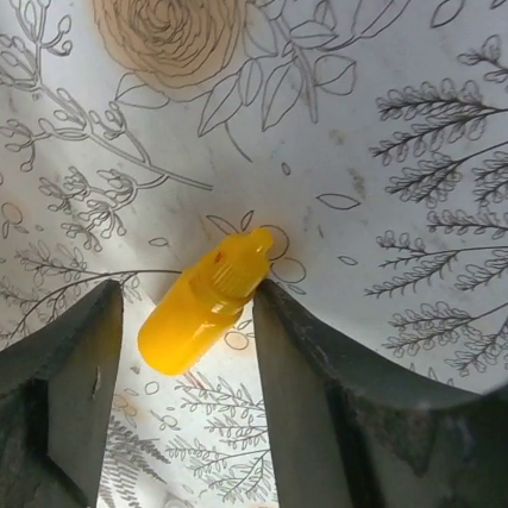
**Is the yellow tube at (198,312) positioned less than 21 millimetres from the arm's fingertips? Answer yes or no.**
yes

